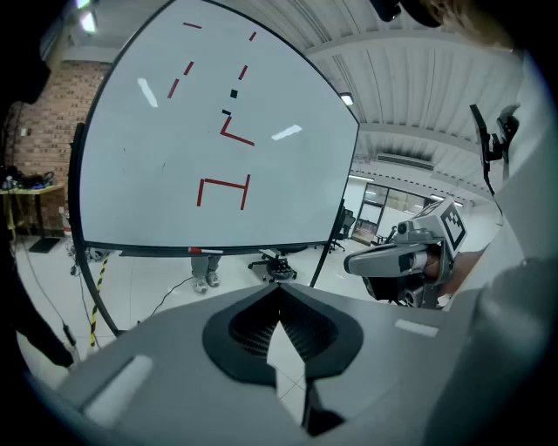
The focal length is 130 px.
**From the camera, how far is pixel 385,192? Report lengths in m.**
It's 4.230 meters away.

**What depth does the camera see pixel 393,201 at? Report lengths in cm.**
Close to 410.9 centimeters.

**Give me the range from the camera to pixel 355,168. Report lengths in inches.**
Around 168.8 inches.

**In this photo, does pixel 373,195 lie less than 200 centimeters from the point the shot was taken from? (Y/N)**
N.

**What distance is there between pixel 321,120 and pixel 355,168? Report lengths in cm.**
Close to 482.3 centimeters.

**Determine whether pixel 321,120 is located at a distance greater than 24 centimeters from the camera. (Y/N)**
Y.

